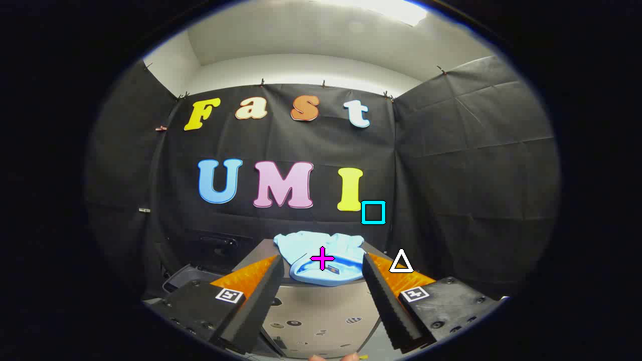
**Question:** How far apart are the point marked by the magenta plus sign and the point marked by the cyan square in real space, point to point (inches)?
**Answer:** Roughly 29.8 inches in a straight line.

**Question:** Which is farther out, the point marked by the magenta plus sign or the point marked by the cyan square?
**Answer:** I'd go with the point marked by the cyan square.

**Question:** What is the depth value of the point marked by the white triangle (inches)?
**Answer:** I'd say 35.2 inches.

